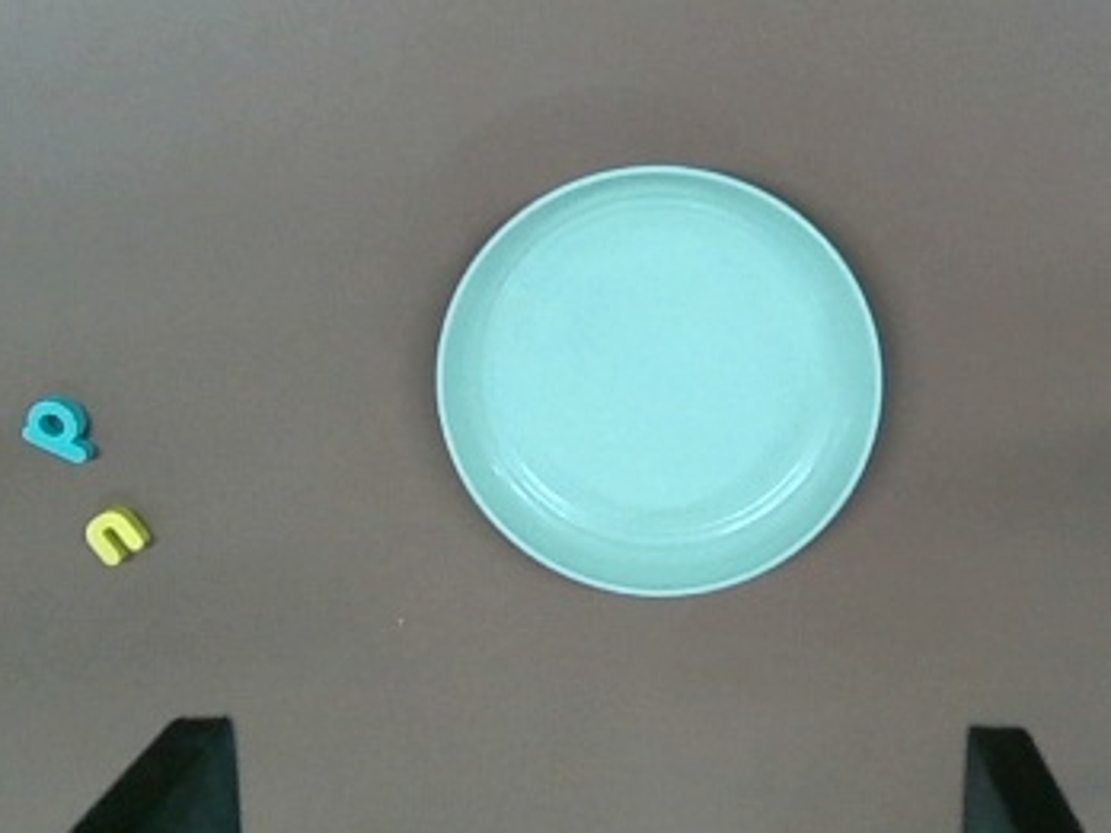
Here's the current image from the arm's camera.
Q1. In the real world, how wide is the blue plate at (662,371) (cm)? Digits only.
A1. 19.7

